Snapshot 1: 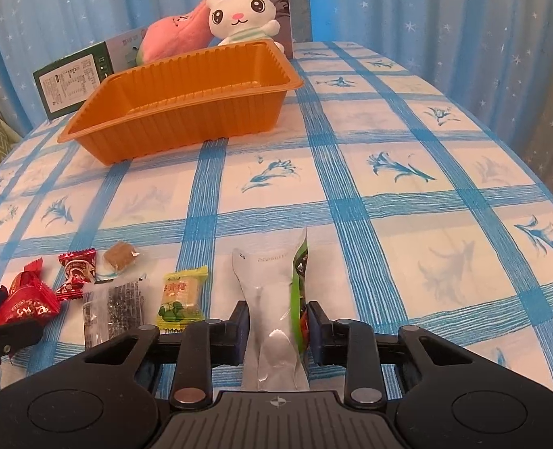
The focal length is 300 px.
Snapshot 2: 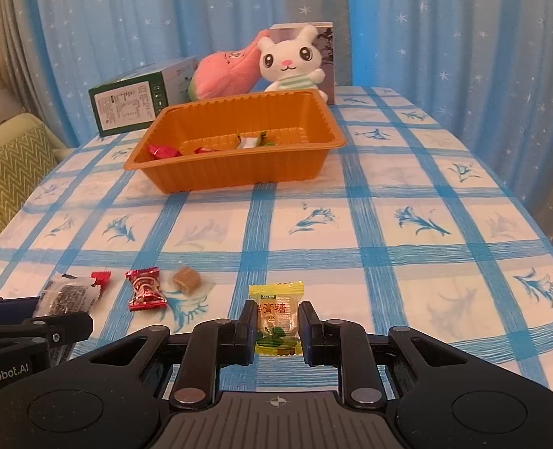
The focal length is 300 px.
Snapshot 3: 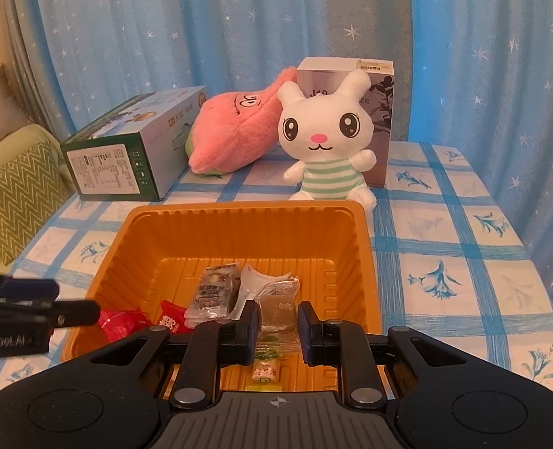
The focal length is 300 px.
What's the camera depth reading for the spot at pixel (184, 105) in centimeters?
51.8 centimetres
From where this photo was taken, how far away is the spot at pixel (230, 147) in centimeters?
44.5 centimetres
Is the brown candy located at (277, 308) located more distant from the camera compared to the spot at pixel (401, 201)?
no
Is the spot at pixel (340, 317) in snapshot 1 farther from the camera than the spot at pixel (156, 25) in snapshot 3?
no
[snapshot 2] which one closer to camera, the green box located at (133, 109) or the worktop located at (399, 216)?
the worktop
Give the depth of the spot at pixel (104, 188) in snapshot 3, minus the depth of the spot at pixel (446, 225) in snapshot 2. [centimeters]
17.8 centimetres
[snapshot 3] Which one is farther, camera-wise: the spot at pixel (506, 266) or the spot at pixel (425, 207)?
the spot at pixel (425, 207)
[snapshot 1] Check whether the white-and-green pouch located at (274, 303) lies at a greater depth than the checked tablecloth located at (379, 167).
no
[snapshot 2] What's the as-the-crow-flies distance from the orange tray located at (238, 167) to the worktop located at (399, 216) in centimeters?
19.7 centimetres
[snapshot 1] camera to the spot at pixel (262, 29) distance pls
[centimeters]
44.7 centimetres
